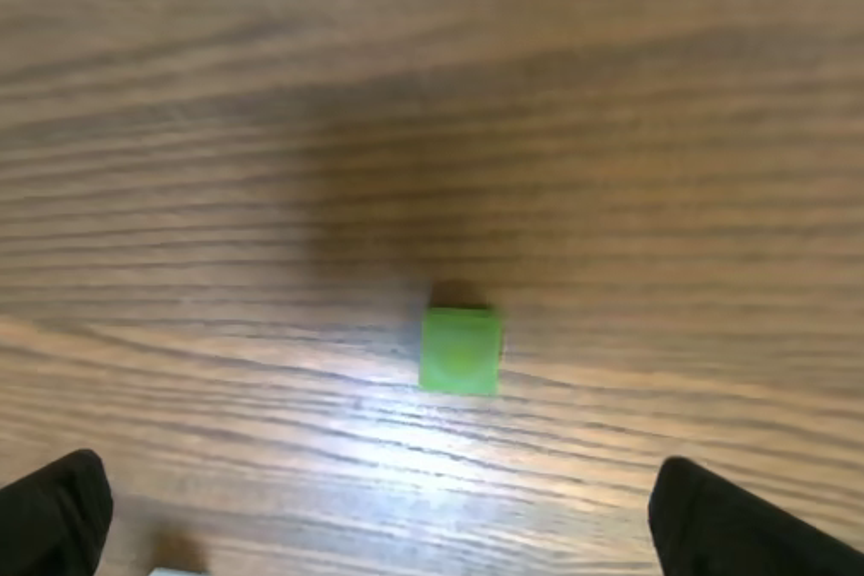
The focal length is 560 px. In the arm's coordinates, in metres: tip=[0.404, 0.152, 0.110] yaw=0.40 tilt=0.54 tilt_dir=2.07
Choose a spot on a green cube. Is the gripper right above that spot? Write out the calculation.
Green cube: at (460, 332)
Spot straight below the gripper: (419, 376)
Error right in the image ~ 0.014 m
Error up in the image ~ 0.016 m
Image right, in the arm's axes = (cos(yaw), sin(yaw)) = (cos(0.40), sin(0.40)) = (0.921, 0.389)
Image up, in the arm's axes = (-sin(yaw), cos(yaw)) = (-0.389, 0.921)
Move = error right * image right + error up * image up = 0.014 * (0.921, 0.389) + 0.016 * (-0.389, 0.921) = (0.007, 0.020) m
New position = tip + move = (0.404, 0.152) + (0.007, 0.020) = (0.411, 0.172) m
Length of the move = sqrt(0.007**2 + 0.020**2) = 0.021 m
Lined up (within 0.02 m)? 0.021 >= 0.02, so no
